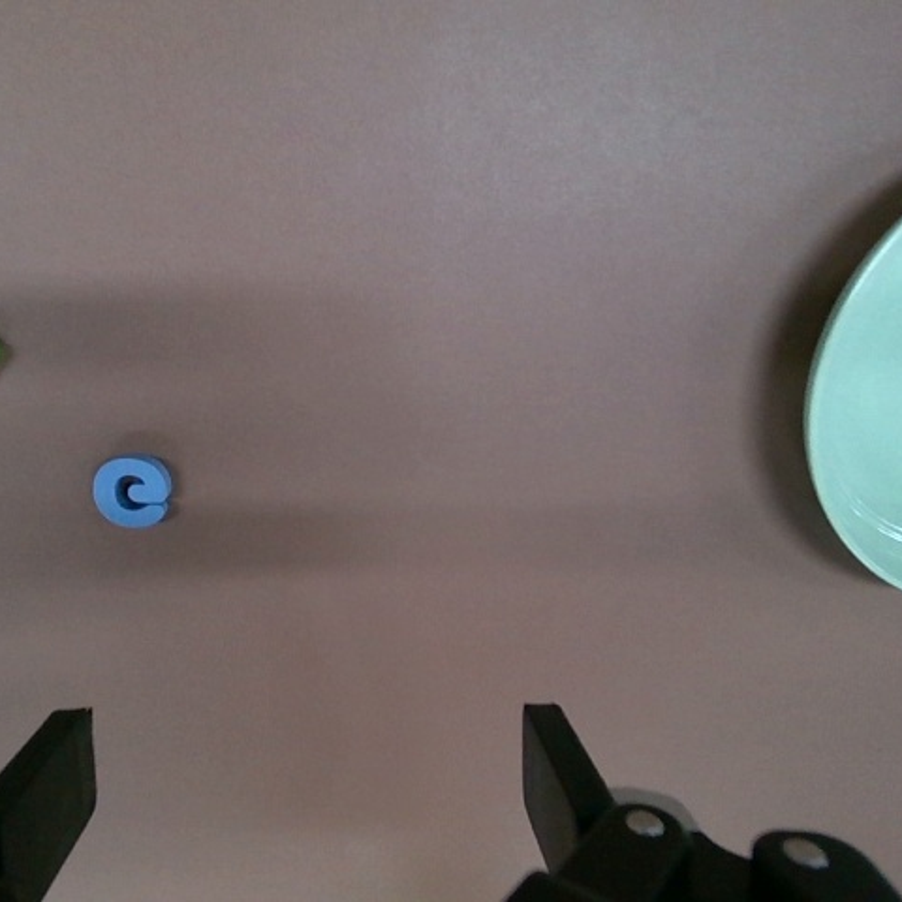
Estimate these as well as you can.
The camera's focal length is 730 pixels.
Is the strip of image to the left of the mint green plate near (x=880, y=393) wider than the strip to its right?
Yes
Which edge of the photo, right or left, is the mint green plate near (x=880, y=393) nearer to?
Right
